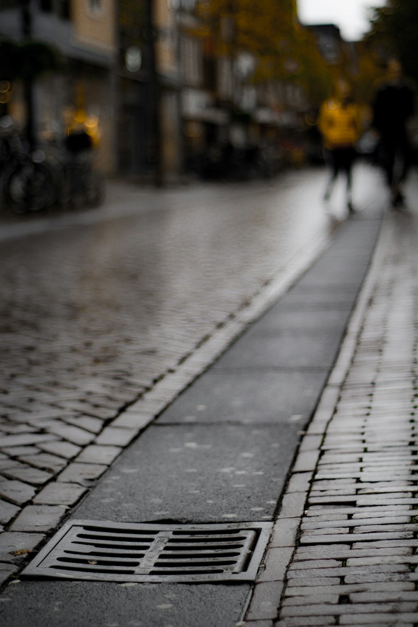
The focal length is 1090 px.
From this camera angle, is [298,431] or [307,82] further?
[307,82]

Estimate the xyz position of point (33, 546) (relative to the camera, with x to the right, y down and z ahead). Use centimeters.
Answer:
(-50, 66, 307)

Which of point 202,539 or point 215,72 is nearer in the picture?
point 202,539

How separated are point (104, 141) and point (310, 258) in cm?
2459

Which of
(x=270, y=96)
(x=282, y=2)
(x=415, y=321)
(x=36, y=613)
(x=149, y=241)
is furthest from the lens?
(x=270, y=96)

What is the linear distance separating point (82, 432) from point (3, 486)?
28.2 inches

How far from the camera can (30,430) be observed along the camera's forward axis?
4.35m

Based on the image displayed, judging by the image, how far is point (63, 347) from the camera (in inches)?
245

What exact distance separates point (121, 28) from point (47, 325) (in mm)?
31259

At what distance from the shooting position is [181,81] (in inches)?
1513

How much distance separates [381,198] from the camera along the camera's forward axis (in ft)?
69.8

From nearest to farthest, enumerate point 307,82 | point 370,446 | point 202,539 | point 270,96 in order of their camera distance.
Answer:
point 202,539 < point 370,446 < point 307,82 < point 270,96

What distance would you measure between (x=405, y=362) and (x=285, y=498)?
6.78 feet

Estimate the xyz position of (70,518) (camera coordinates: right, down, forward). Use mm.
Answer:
(-424, 628, 3324)

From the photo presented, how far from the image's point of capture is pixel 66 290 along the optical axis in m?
8.64

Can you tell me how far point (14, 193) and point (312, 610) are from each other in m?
14.6

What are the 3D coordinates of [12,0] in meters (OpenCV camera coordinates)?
(-4.75, -7.58, 26.36)

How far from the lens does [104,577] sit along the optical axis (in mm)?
2856

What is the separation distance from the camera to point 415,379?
4.91m

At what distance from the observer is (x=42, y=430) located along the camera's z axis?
4.35m

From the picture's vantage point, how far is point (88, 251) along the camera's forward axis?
459 inches

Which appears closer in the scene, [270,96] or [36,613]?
[36,613]

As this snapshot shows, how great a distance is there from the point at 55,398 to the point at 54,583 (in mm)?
2174
